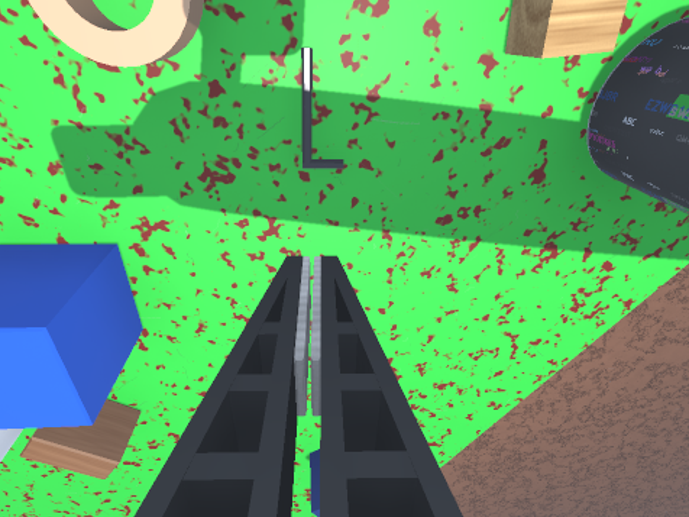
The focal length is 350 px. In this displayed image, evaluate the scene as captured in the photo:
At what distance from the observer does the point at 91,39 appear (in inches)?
4.38

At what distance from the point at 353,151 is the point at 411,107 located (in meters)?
0.032

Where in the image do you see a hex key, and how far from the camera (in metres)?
(309,116), 0.149 metres

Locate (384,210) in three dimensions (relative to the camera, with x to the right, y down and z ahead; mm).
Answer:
(20, -27, 185)

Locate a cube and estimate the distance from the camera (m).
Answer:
(569, 10), 0.118 m

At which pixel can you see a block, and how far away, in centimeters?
(19, 336), 13.0 centimeters

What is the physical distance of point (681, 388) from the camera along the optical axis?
2.056 m

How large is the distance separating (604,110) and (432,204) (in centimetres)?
8.3

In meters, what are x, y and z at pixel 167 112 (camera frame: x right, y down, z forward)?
(-0.078, -0.066, 0.145)

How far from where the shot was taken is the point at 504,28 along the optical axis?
0.141 metres

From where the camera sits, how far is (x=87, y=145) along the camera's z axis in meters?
0.149

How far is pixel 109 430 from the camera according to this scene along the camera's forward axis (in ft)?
0.769

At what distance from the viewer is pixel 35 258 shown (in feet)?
0.535

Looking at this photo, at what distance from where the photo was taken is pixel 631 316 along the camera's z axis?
1690 mm

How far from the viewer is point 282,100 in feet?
0.484
